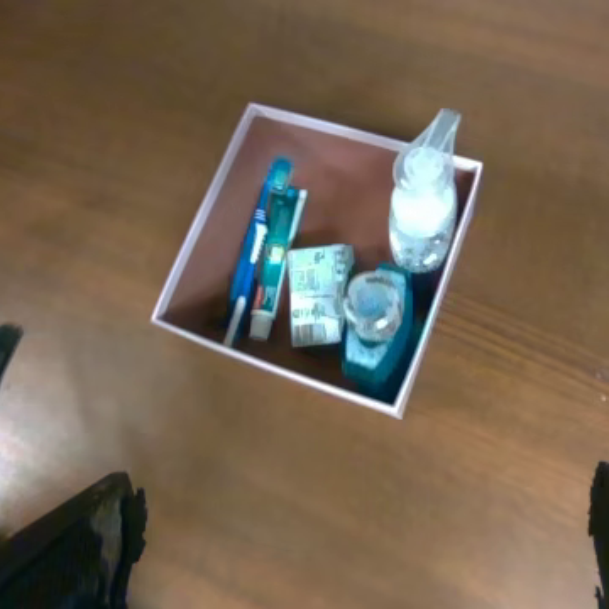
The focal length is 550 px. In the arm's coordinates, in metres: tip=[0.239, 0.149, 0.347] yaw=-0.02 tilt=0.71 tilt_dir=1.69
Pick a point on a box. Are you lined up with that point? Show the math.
Box: pixel (342, 158)
Spot straight below the gripper: (401, 469)
Offset right in the image ~ -0.043 m
Offset up in the image ~ 0.254 m
Image right, in the arm's axes = (cos(yaw), sin(yaw)) = (cos(-0.02), sin(-0.02)) = (1.000, -0.020)
Image up, in the arm's axes = (-sin(yaw), cos(yaw)) = (0.020, 1.000)
Move = offset right * image right + offset up * image up = -0.043 * (1.000, -0.020) + 0.254 * (0.020, 1.000) = (-0.038, 0.255) m
Target = tip + move = (0.239, 0.149) + (-0.038, 0.255) = (0.201, 0.404) m
Distance to move = sqrt((-0.038)**2 + 0.255**2) = 0.258 m
Lined up (within 0.02 m)? 0.258 >= 0.02, so no
